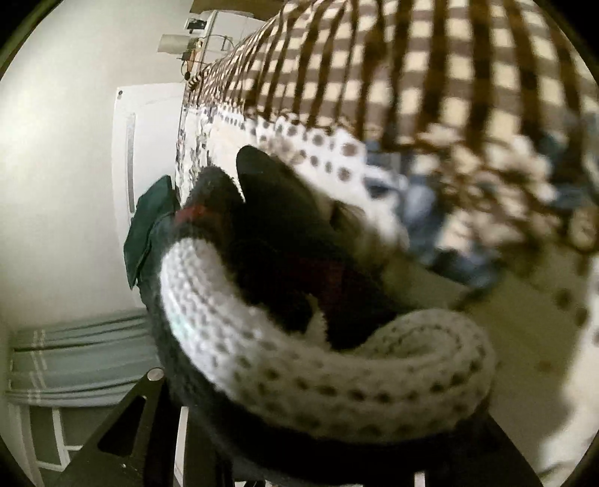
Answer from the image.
1. Who's closer to the camera, the point at (301,143) or the point at (116,171)?
The point at (301,143)
2. Can you tell how far the point at (421,154) is from the camera? Report lengths in inches.
4.6in
3. How far away from the viewer does the point at (395,101) sit? Report lengths in inches.
4.7in
4. Is it more than 4in from the camera to the point at (286,168)? True or false?
True
